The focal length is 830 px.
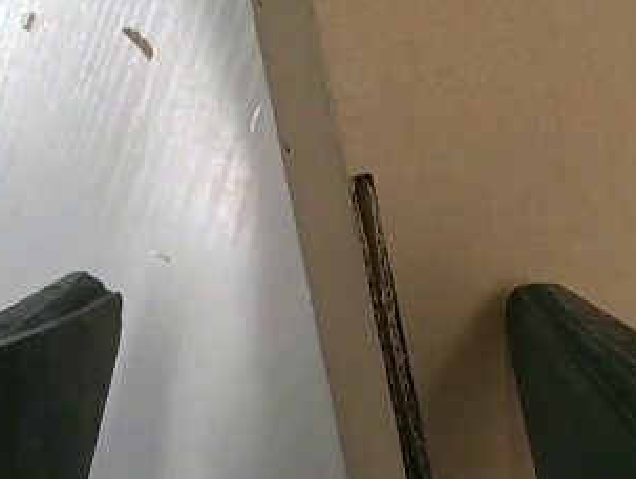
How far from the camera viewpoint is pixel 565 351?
4.59 inches

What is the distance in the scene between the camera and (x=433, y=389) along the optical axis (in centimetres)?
14.3

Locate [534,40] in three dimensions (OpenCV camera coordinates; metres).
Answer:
(0.038, -0.035, 0.145)

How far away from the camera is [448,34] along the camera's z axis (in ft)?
0.465

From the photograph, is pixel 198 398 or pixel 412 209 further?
pixel 198 398

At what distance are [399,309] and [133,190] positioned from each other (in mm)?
82

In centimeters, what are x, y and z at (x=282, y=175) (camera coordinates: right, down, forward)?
(-0.9, -1.6, 20.2)

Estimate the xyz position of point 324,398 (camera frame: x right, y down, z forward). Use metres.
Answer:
(0.002, 0.039, 0.208)

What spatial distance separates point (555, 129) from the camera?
146 millimetres

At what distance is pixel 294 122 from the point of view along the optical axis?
17.6cm

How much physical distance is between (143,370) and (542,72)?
11.6cm

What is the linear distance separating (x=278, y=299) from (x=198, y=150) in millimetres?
41

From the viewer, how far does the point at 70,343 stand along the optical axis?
12.4 cm

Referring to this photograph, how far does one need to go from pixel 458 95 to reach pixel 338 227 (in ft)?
0.109

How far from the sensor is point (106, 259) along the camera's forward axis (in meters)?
0.196

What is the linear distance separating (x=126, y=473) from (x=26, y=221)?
65 mm

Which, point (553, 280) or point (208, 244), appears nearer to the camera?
point (553, 280)

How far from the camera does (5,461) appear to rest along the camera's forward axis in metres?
0.101

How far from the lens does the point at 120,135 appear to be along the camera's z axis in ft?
0.636

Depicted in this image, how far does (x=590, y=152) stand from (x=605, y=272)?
22mm

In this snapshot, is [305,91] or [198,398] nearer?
[305,91]
